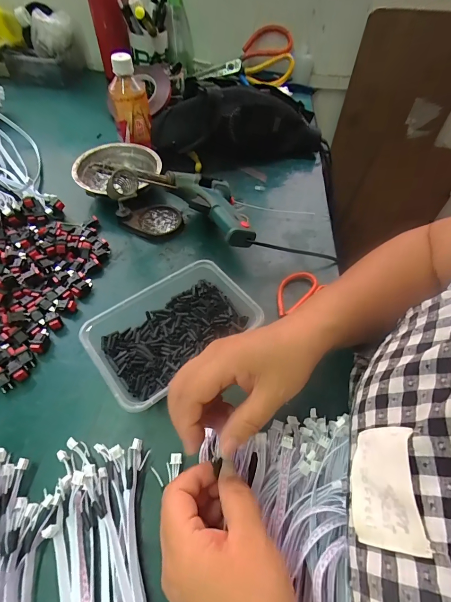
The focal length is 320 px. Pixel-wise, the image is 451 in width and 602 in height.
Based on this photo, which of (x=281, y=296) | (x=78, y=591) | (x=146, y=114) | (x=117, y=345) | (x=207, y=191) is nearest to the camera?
(x=78, y=591)

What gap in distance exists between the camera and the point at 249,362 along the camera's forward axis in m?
0.215

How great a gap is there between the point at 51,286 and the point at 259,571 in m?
0.347

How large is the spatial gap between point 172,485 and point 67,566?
11.5 centimetres

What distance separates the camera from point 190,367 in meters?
0.229

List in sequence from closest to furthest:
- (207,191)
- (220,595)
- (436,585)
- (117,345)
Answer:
1. (436,585)
2. (220,595)
3. (117,345)
4. (207,191)

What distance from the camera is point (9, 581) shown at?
0.748 feet

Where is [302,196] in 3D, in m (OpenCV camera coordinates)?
(0.123, -0.165, 0.503)

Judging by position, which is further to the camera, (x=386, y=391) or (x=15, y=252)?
(x=15, y=252)

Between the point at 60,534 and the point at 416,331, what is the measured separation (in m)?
0.305

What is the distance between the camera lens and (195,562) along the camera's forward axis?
17.6cm

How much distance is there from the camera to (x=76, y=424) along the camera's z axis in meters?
0.299

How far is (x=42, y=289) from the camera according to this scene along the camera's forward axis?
0.374m

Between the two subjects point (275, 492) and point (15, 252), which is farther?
point (15, 252)

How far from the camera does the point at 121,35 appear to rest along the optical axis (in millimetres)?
633

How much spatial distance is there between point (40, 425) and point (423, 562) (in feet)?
1.006

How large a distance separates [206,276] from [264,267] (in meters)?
0.090

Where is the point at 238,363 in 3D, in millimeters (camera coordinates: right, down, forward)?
(8, 42, 214)

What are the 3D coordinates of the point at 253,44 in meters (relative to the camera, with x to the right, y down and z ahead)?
(0.051, -0.463, 0.572)

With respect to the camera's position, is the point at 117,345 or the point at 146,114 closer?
the point at 117,345

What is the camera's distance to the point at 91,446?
289 millimetres

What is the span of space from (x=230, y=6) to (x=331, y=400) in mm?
750

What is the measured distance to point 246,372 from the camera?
0.215 m
